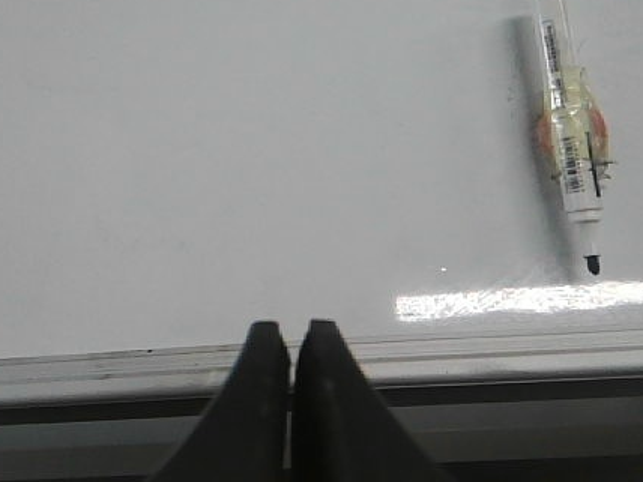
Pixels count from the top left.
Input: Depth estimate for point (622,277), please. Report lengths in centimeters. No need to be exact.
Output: 32
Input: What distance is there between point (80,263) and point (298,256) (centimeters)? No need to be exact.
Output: 10
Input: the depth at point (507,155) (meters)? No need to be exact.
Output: 0.34
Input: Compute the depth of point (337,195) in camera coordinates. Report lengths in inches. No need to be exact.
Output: 13
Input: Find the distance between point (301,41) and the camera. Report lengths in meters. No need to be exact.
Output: 0.35
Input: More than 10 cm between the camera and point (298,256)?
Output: yes
